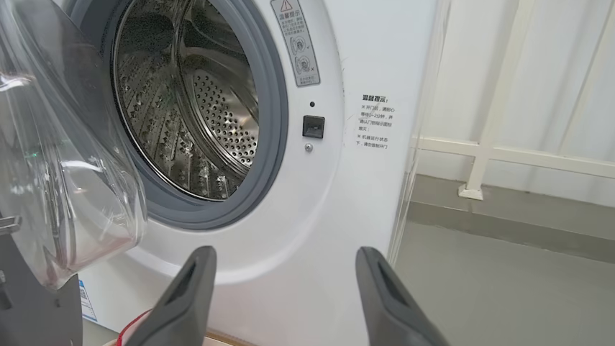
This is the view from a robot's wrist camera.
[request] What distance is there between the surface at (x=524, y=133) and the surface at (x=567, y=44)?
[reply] 25.1 cm
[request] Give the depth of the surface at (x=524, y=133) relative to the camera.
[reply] 111.3 cm
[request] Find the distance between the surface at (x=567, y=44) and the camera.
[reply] 100.6 cm
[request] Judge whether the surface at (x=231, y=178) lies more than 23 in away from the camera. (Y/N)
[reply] Y
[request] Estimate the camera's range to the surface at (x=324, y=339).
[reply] 43.2 cm
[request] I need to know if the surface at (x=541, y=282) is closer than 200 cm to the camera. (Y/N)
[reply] Y
